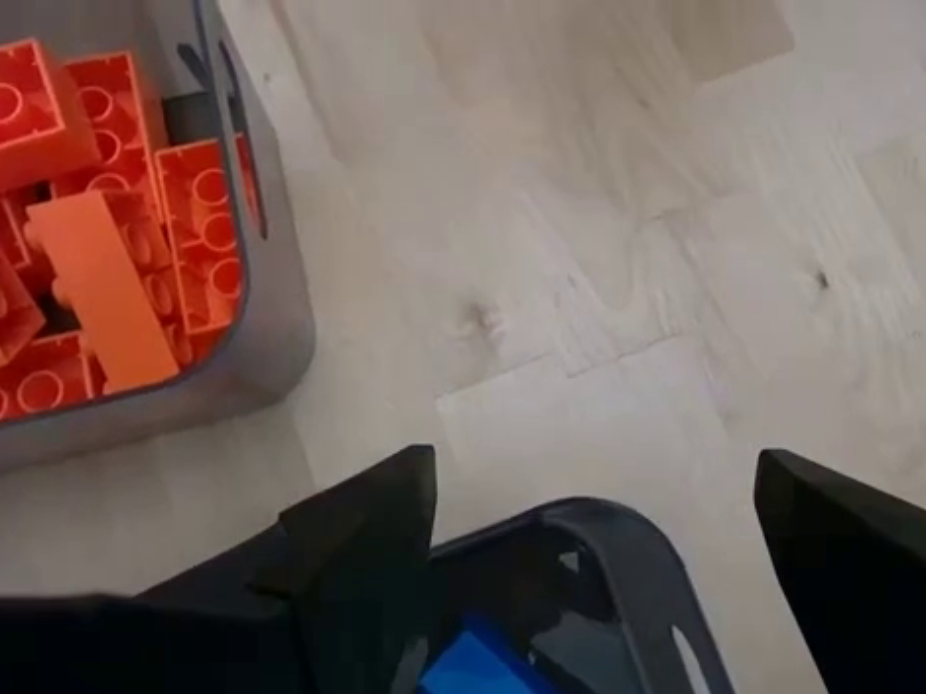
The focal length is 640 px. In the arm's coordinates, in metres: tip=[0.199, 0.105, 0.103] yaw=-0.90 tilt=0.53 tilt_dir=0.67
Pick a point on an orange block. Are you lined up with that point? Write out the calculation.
Orange block: at (0, 127)
Spot straight below the gripper: (577, 469)
Error right in the picture ≈ -0.168 m
Error up in the picture ≈ 0.096 m
Picture right, in the arm's axes = (cos(yaw), sin(yaw)) = (cos(-0.90), sin(-0.90)) = (0.622, -0.783)
Picture up, in the arm's axes = (-sin(yaw), cos(yaw)) = (0.783, 0.622)
Move = error right · picture right + error up · picture up = -0.168 · (0.622, -0.783) + 0.096 · (0.783, 0.622) = (-0.029, 0.191) m
New position = tip + move = (0.199, 0.105) + (-0.029, 0.191) = (0.170, 0.296) m
Distance to move = √((-0.029)² + 0.191²) = 0.193 m
Lined up (within 0.02 m)? 0.193 ≥ 0.02, so no
